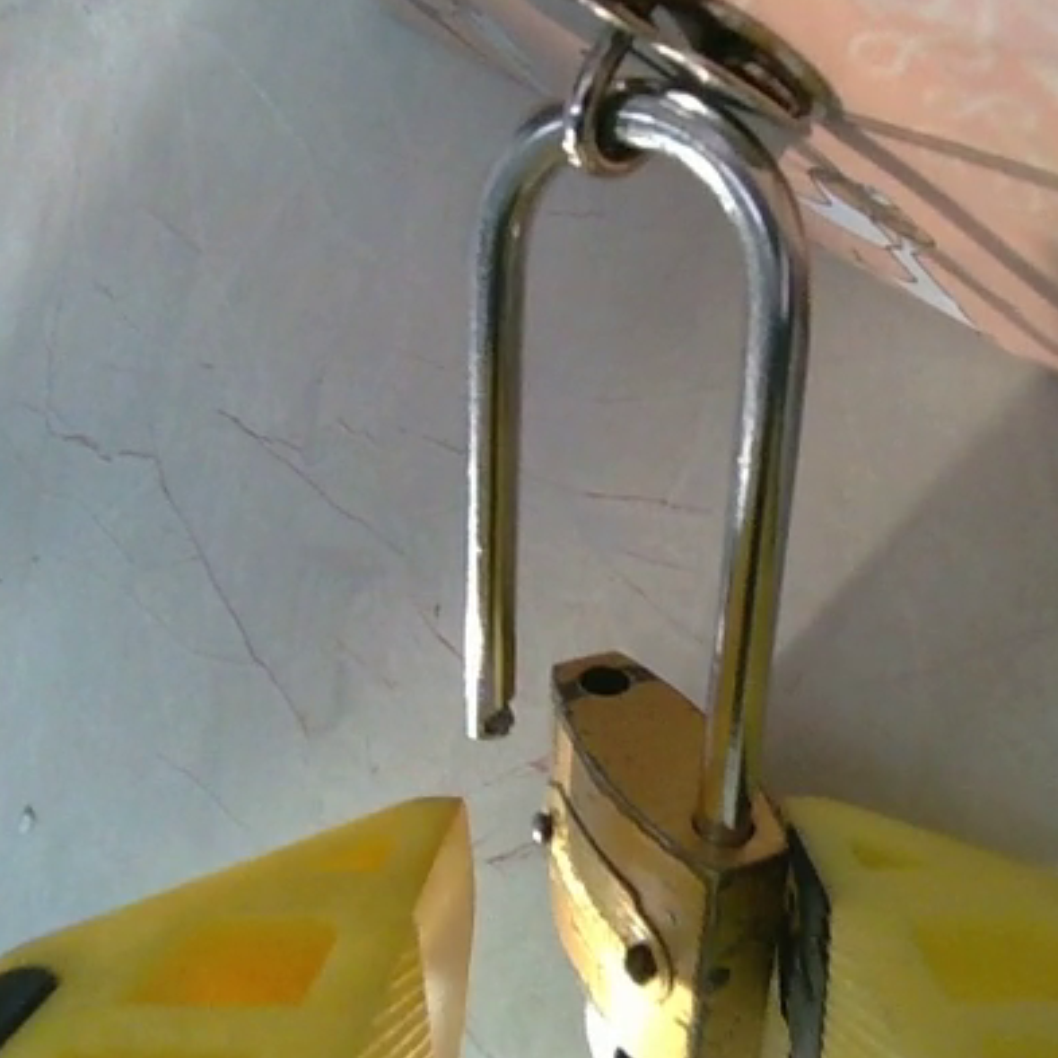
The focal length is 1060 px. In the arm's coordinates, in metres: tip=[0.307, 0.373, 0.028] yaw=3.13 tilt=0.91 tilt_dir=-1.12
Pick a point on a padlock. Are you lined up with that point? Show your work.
Padlock: pixel (658, 876)
Going straight down, the gripper lands at: (621, 844)
Error right in the picture ≈ 0.008 m
Error up in the picture ≈ -0.002 m
Picture right, in the arm's axes = (cos(yaw), sin(yaw)) = (cos(3.13), sin(3.13)) = (-1.000, 0.012)
Picture up, in the arm's axes = (-sin(yaw), cos(yaw)) = (-0.012, -1.000)
Move = error right · picture right + error up · picture up = 0.008 · (-1.000, 0.012) + (-0.002) · (-0.012, -1.000) = (-0.008, 0.002) m
New position = tip + move = (0.307, 0.373) + (-0.008, 0.002) = (0.299, 0.375) m
Length of the move = √((-0.008)² + 0.002²) = 0.008 m
Lined up (within 0.02 m)? 0.008 < 0.02, so yes
